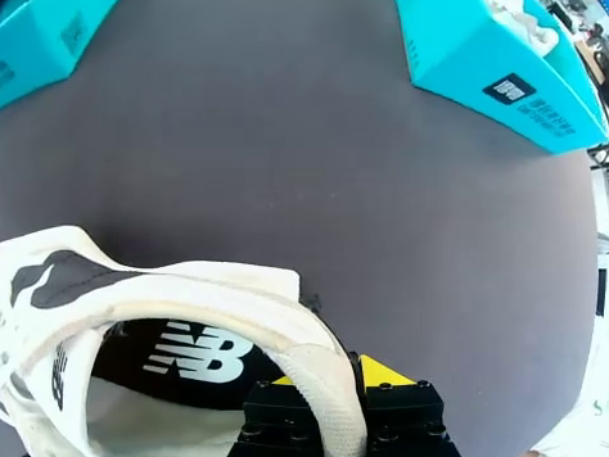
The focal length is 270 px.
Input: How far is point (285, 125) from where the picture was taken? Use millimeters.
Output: 233 mm.
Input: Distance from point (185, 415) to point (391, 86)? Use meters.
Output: 0.342 m.
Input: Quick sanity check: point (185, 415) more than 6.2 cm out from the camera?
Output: Yes.
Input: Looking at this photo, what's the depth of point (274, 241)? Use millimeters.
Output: 220 mm.
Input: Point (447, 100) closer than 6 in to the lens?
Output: No.
